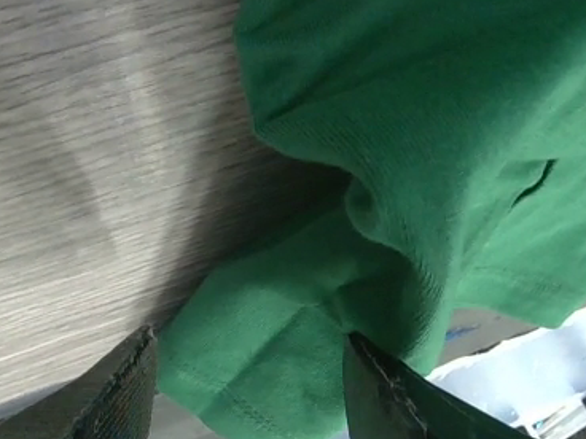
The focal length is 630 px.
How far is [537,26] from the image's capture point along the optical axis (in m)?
0.101

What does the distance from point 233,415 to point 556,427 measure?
0.731 meters

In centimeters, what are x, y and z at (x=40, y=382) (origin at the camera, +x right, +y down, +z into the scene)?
(-8.2, 5.3, 19.6)

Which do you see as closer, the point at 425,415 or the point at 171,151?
the point at 425,415

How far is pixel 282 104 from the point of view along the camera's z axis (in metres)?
0.116

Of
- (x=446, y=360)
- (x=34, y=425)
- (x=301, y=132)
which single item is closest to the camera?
(x=34, y=425)

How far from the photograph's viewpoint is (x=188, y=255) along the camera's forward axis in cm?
17.2

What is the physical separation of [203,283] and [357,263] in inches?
1.90

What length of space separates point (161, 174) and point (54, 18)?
0.154 ft

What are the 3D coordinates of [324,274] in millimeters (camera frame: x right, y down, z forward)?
(7, 13, 148)

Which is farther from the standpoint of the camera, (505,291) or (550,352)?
(550,352)

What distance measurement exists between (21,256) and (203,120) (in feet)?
0.179

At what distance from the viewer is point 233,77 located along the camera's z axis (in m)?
0.127

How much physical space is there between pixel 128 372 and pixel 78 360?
0.302ft

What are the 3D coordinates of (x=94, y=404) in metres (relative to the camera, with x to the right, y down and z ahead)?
(-0.030, 0.028, 0.092)

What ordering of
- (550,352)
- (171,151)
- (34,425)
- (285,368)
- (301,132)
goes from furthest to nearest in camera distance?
(550,352), (285,368), (171,151), (301,132), (34,425)

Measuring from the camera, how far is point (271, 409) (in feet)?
0.605

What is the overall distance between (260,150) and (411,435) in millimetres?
83

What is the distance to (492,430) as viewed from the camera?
0.268 feet

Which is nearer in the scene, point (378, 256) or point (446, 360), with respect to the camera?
point (378, 256)

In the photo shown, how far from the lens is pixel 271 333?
0.553 feet

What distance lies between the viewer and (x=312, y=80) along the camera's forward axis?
11.7 cm

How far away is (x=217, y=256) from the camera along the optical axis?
178mm
